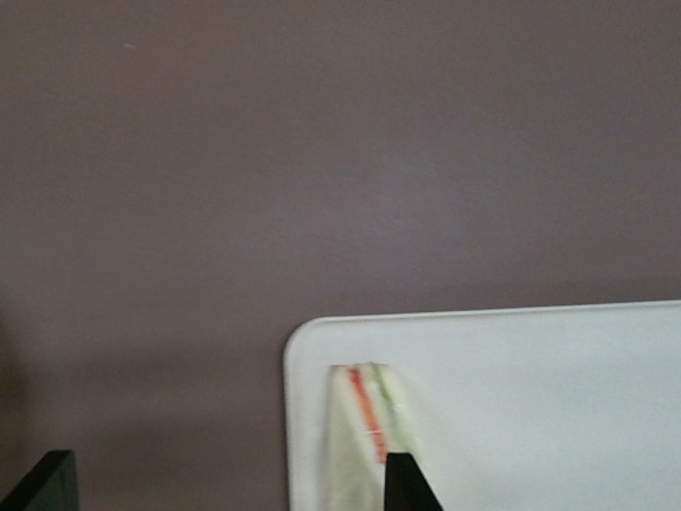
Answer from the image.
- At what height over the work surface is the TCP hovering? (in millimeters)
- ~258 mm.
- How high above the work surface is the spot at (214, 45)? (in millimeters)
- ~0 mm.
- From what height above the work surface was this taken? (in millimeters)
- ~420 mm.
